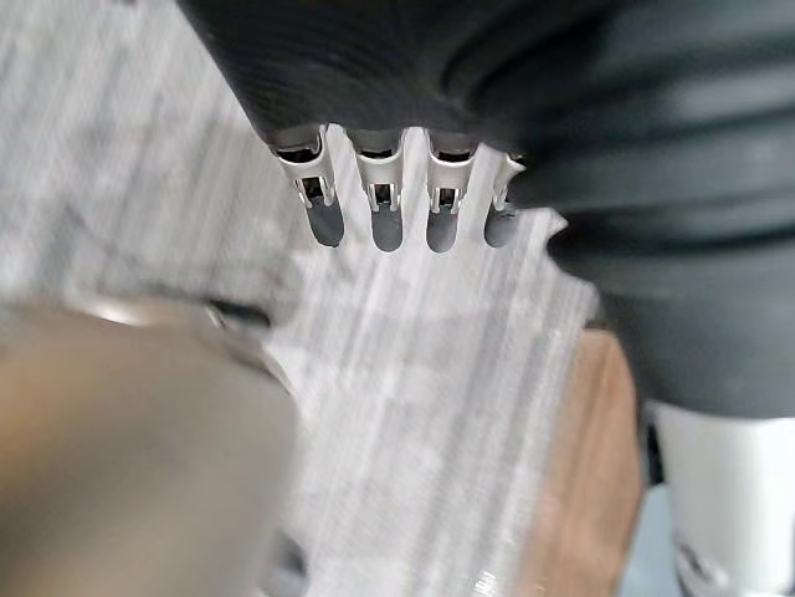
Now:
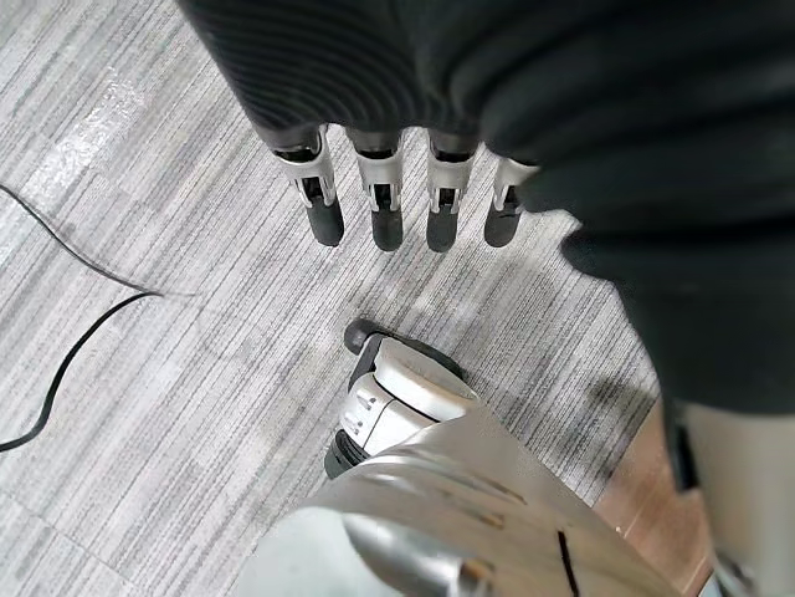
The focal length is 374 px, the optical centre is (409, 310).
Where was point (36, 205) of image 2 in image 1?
out of view
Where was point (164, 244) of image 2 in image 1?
hidden
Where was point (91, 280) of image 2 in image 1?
out of view
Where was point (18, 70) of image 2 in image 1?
out of view
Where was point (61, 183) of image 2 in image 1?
out of view
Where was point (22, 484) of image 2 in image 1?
out of view
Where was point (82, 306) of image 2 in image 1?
out of view
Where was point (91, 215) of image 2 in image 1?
out of view
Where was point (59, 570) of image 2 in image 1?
out of view
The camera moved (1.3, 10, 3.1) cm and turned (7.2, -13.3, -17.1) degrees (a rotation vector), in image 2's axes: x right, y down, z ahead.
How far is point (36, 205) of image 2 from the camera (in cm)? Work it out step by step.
Same point in image 1: out of view, so can't triangulate
Depth by eye ≈ 51.7 cm
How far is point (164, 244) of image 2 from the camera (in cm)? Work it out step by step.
Same point in image 1: hidden, so can't triangulate
Depth by eye ≈ 51.9 cm
